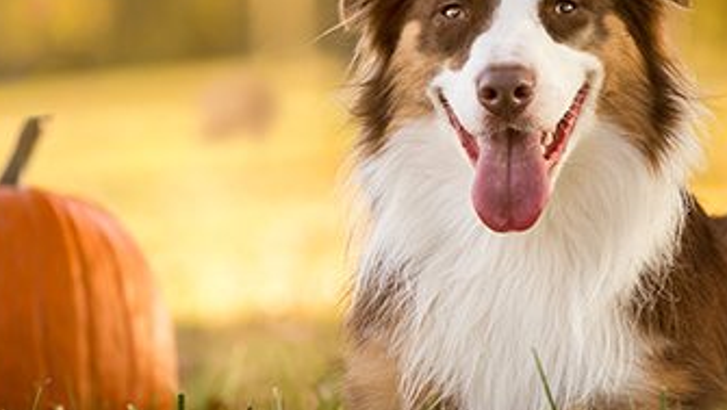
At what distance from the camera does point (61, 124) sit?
73.5 feet

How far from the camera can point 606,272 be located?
376cm

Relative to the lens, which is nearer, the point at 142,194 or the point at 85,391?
the point at 85,391

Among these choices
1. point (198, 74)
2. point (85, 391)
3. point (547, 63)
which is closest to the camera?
point (547, 63)

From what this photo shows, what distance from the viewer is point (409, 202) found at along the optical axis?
12.8 ft

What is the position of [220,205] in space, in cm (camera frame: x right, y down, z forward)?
(-109, 0, 1228)

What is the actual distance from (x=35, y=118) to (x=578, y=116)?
1.97 m

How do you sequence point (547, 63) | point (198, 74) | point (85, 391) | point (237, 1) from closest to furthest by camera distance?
point (547, 63) → point (85, 391) → point (198, 74) → point (237, 1)

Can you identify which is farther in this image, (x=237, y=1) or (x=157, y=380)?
(x=237, y=1)

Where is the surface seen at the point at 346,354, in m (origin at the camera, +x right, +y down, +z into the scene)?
(-0.04, 0.38, 4.14)

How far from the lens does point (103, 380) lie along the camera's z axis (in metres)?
4.68

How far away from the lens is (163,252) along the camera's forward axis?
390 inches

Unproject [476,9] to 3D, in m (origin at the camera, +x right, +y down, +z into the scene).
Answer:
(0.26, -0.45, 3.71)

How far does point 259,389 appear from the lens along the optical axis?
5322mm

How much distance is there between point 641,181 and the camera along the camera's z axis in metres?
3.82

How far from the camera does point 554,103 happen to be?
354 cm

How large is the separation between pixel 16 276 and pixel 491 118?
5.62 feet

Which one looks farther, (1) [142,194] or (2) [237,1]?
(2) [237,1]

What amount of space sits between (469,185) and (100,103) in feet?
72.2

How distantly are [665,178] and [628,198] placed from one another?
110 mm

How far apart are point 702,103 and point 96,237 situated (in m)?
1.83

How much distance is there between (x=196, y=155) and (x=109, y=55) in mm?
28353

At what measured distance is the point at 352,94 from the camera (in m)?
4.16
